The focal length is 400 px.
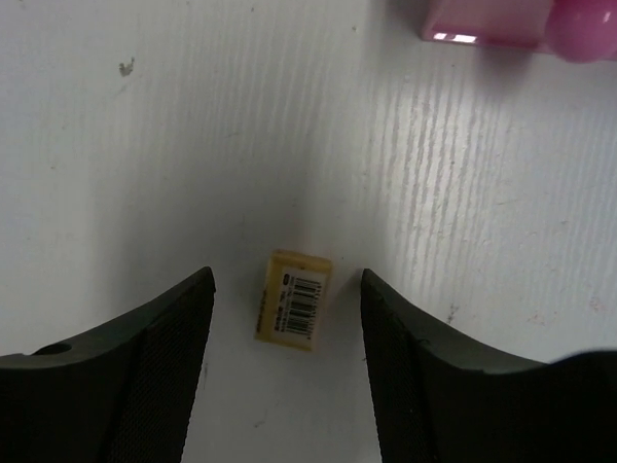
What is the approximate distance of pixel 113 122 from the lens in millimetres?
150

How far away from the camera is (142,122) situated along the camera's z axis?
149 millimetres

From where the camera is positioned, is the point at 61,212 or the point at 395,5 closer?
the point at 395,5

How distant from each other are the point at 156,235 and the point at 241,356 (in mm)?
58

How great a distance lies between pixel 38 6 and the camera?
0.146 m

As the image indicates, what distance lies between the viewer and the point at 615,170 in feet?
0.454

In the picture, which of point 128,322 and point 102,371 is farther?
point 128,322

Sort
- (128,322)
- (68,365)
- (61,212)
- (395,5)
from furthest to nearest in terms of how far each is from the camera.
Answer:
1. (61,212)
2. (395,5)
3. (128,322)
4. (68,365)

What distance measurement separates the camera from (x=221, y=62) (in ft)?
0.472

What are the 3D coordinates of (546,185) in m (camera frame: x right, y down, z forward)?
(0.083, -0.016, 0.141)

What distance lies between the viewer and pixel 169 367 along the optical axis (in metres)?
0.099

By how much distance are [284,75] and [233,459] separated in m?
0.154

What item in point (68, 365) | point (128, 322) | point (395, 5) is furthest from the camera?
point (395, 5)

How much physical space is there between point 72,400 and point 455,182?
0.129 m

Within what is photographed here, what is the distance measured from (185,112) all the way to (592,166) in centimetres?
14.5

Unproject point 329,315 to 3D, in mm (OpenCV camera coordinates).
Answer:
(8, 32, 154)

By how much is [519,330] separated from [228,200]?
11.9 cm

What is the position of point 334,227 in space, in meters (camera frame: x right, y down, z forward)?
(0.010, -0.001, 0.149)

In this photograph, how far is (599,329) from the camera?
14.7 centimetres

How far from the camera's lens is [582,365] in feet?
0.121

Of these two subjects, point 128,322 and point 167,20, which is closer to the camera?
point 128,322

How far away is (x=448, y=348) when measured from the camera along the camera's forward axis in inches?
3.12
